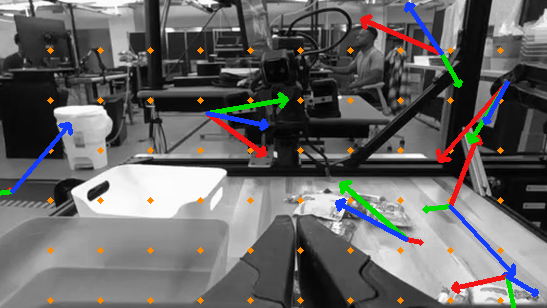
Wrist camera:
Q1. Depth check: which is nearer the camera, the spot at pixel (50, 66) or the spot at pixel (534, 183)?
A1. The spot at pixel (534, 183)

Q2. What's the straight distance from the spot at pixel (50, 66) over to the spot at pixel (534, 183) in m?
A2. 4.73 meters

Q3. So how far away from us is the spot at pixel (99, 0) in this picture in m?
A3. 4.50 meters

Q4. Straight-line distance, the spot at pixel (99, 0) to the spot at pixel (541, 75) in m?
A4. 5.01 meters

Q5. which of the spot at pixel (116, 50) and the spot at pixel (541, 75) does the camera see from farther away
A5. The spot at pixel (116, 50)

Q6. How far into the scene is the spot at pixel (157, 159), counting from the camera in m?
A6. 0.84 meters

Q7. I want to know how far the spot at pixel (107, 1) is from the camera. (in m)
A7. 4.51 meters

